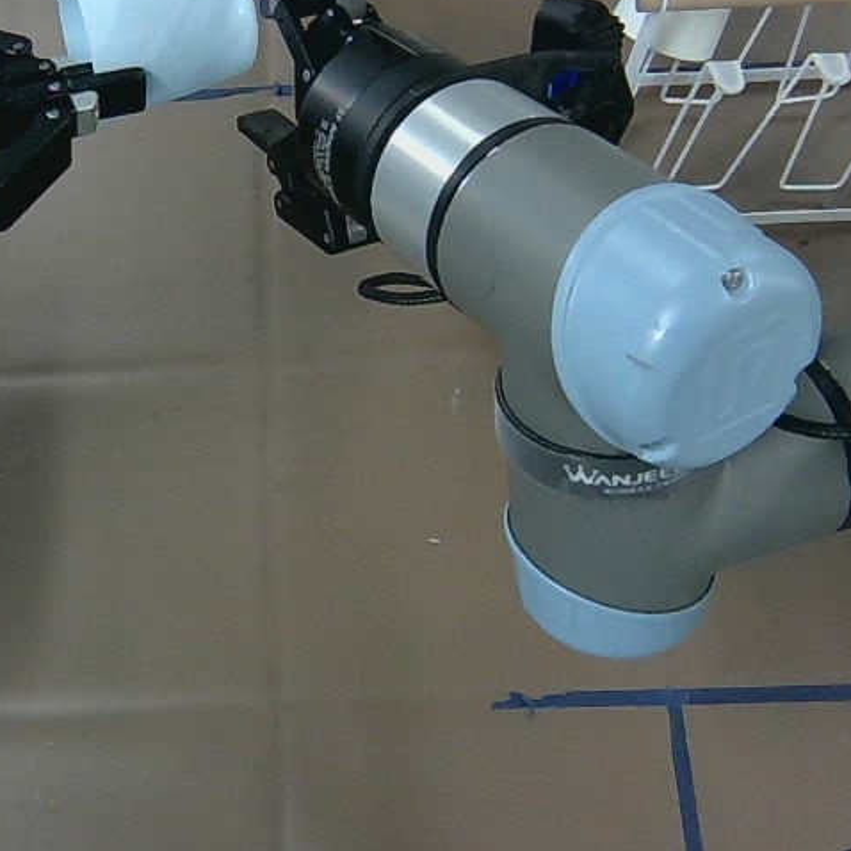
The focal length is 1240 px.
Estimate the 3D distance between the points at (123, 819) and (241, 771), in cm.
7.8
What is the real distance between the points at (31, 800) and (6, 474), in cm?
21.9
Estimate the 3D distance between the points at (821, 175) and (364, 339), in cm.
36.3
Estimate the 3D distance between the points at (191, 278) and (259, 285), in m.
0.05
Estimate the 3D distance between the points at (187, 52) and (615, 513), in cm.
30.1
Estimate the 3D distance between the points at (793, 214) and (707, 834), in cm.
44.3
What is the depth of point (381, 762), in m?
0.77
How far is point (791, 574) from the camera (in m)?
0.80
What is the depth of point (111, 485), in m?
0.86
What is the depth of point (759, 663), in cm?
78.0
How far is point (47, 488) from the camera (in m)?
0.86
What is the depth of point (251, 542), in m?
0.83
